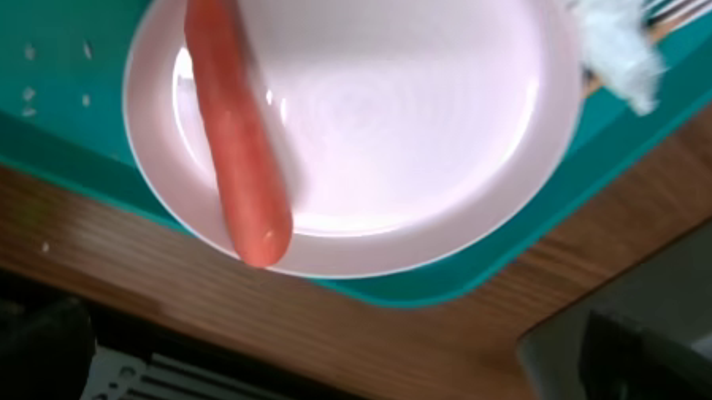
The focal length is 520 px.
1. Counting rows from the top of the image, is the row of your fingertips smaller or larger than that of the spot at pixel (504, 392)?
Smaller.
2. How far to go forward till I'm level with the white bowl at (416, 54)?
13.9cm.
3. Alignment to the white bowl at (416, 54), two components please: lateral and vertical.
3.3cm to the right, then 1.1cm up.
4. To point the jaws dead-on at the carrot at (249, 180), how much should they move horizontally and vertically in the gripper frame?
3.6cm to the left, then 3.6cm down.
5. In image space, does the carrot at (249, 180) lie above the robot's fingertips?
Yes.
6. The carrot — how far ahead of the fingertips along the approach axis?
11.7cm.
